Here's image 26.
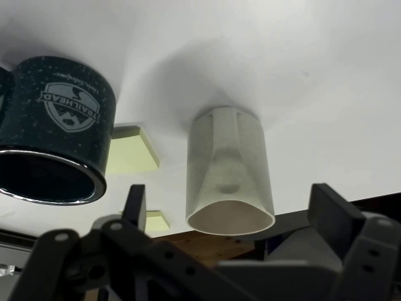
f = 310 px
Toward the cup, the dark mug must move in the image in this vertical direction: down.
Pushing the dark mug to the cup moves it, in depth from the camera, farther
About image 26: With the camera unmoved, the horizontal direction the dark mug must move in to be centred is right.
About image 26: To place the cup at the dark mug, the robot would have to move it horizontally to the left in the image.
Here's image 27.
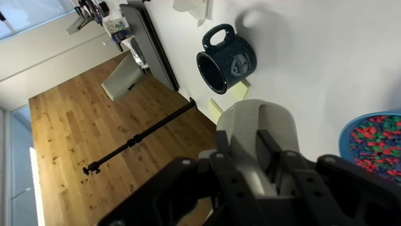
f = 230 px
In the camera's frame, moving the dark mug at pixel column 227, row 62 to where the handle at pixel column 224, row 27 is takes 0 inches left, 3 inches up and 1 inch forward.
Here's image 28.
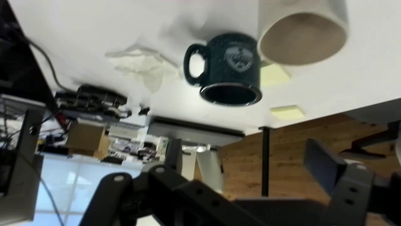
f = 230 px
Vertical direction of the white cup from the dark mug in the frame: up
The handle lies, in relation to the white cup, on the left side of it in the image.
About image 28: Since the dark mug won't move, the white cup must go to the left in the image to meet it.
